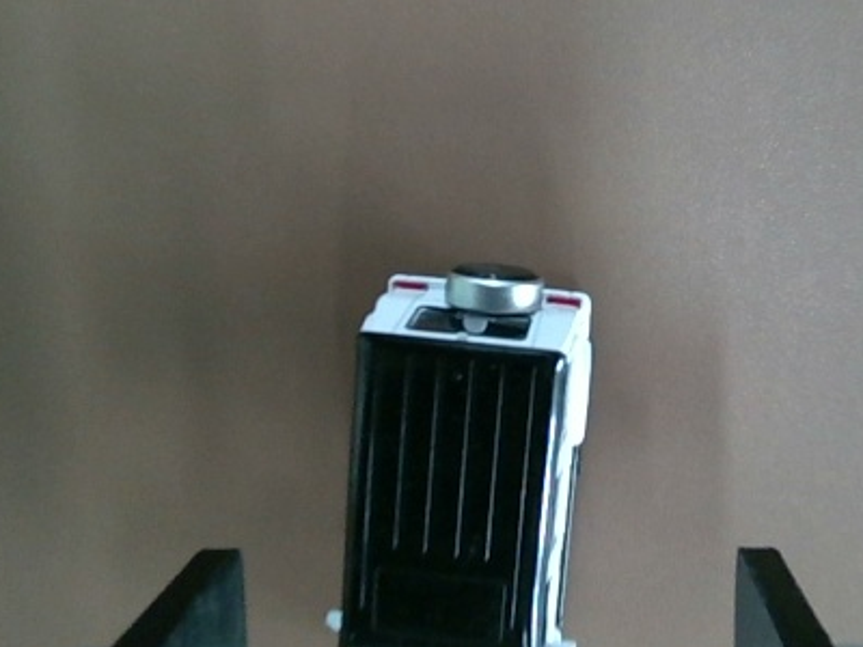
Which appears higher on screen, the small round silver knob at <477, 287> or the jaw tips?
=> the small round silver knob at <477, 287>
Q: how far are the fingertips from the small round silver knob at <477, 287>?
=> 5.5 centimeters
